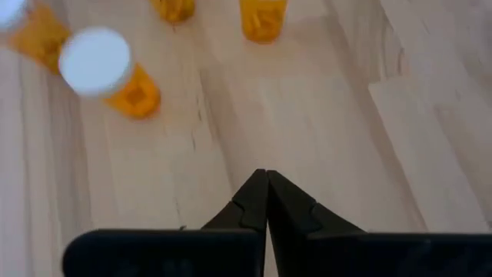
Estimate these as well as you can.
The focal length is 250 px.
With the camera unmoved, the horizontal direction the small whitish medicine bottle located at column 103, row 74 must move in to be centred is right.
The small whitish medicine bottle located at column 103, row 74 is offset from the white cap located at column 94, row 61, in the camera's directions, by 0.3in right, 0.3in down and 0.1in back.
